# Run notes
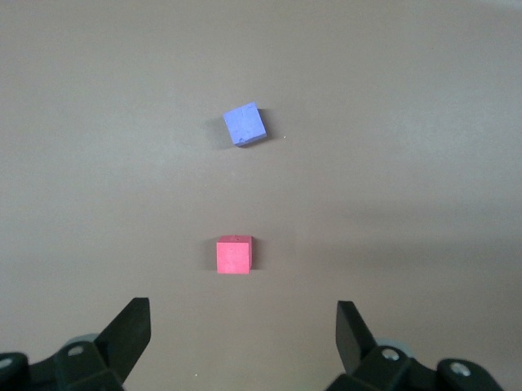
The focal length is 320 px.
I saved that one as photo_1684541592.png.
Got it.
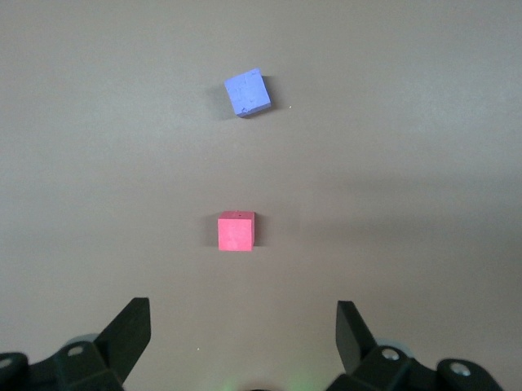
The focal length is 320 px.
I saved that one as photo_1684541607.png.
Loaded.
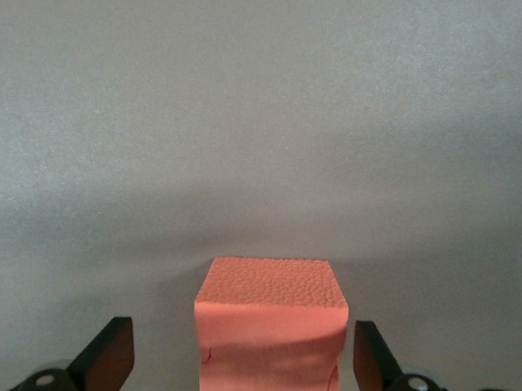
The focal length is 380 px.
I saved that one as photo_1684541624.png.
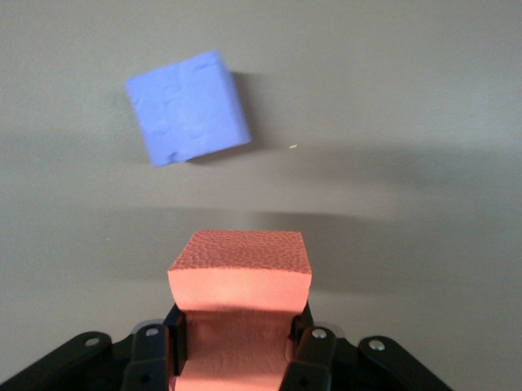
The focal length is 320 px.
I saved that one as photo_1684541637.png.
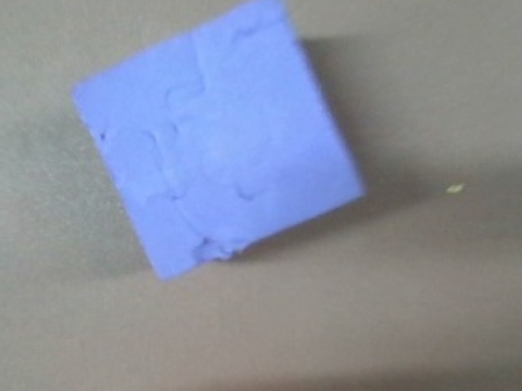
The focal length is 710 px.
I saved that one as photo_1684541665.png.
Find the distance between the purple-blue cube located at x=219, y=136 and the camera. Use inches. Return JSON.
{"value_in": 7.6}

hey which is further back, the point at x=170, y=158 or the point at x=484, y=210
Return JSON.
{"value": "point at x=484, y=210"}

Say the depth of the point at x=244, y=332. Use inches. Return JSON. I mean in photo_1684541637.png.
{"value_in": 5.4}

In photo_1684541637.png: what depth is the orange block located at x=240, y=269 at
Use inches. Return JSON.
{"value_in": 5.3}

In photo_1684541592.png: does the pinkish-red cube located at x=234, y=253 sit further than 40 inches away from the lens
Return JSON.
{"value": false}

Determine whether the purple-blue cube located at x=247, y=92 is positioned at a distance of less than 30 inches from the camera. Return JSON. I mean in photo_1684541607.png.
{"value": true}

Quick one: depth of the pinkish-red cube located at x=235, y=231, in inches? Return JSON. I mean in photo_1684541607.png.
{"value_in": 22.1}

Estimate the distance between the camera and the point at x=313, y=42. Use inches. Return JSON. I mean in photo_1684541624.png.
{"value_in": 7.1}

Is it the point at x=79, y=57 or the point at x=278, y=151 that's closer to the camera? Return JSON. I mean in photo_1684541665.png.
{"value": "point at x=278, y=151"}

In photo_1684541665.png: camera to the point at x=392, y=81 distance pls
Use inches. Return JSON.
{"value_in": 9.7}

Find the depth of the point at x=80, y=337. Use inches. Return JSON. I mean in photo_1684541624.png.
{"value_in": 8.0}

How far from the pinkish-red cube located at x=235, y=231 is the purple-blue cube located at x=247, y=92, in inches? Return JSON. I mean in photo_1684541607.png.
{"value_in": 9.4}

